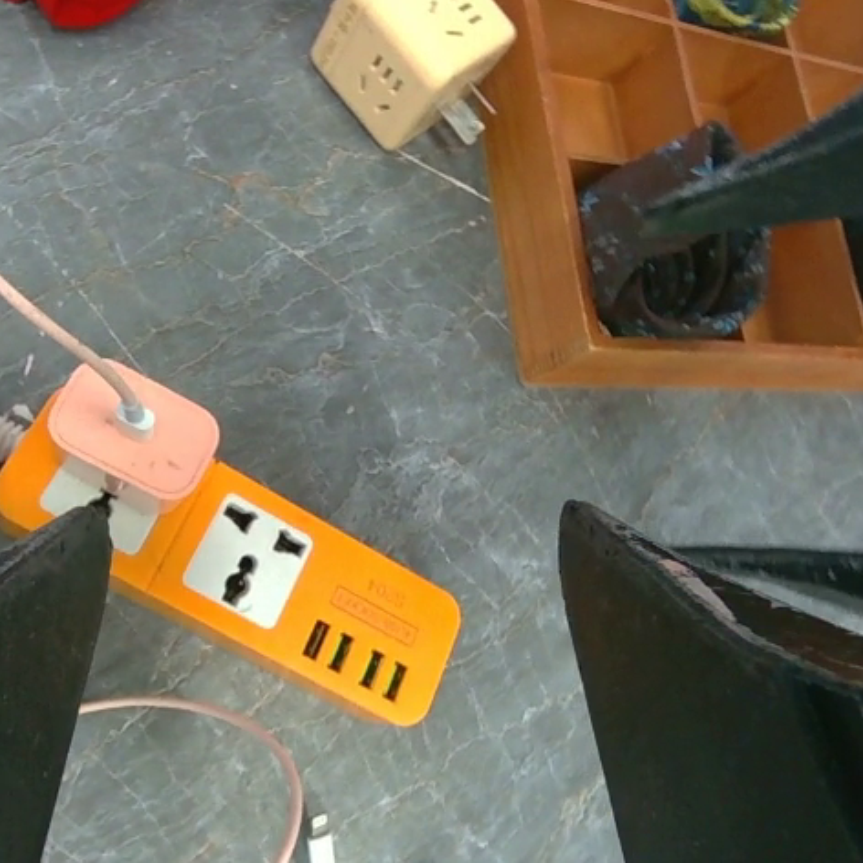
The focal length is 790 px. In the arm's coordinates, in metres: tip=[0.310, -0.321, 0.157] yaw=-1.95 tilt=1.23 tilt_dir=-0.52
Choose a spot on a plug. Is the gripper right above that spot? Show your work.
Plug: pixel (412, 41)
Where the gripper would land: (203, 591)
Error right in the picture ≈ 0.064 m
Error up in the picture ≈ 0.210 m
Picture right, in the arm's axes = (cos(yaw), sin(yaw)) = (cos(-1.95), sin(-1.95)) = (-0.370, -0.929)
Picture up, in the arm's axes = (-sin(yaw), cos(yaw)) = (0.929, -0.370)
Move = error right × picture right + error up × picture up = 0.064 × (-0.370, -0.929) + 0.210 × (0.929, -0.370) = (0.171, -0.137) m
Target = tip + move = (0.310, -0.321) + (0.171, -0.137) = (0.481, -0.458) m
Distance to move = √(0.171² + (-0.137)²) = 0.219 m
Lined up (within 0.02 m)? 0.219 ≥ 0.02, so no
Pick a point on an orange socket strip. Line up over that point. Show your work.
Orange socket strip: pixel (359, 633)
Where the gripper would land: (203, 591)
Error right in the picture ≈ 0.053 m
Error up in the picture ≈ -0.011 m
Picture right, in the arm's axes = (cos(yaw), sin(yaw)) = (cos(-1.95), sin(-1.95)) = (-0.370, -0.929)
Picture up, in the arm's axes = (-sin(yaw), cos(yaw)) = (0.929, -0.370)
Move = error right × picture right + error up × picture up = 0.053 × (-0.370, -0.929) + (-0.011) × (0.929, -0.370) = (-0.030, -0.045) m
Target = tip + move = (0.310, -0.321) + (-0.030, -0.045) = (0.280, -0.366) m
Distance to move = √((-0.030)² + (-0.045)²) = 0.054 m
Lined up to begin with (within 0.02 m)? 0.054 ≥ 0.02, so no
